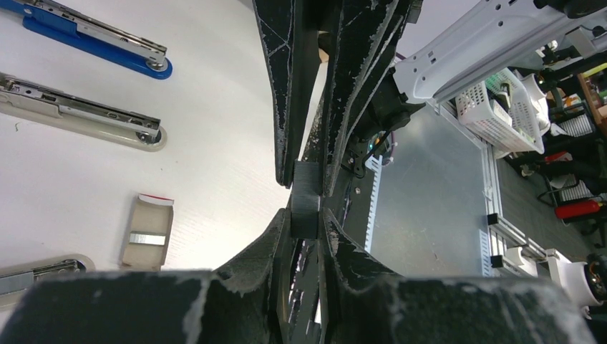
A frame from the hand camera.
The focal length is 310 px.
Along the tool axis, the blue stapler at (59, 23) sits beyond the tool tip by 265 mm.
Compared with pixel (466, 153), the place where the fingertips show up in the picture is lower.
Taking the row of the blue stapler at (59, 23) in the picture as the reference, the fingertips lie below it.
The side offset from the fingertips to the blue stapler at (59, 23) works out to 272 mm left.
